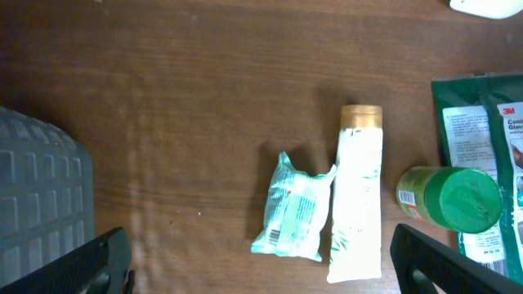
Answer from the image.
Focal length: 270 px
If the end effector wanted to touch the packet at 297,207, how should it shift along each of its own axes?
4.1 cm to the right / 12.6 cm down / 17.7 cm forward
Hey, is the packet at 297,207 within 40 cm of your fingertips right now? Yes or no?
Yes
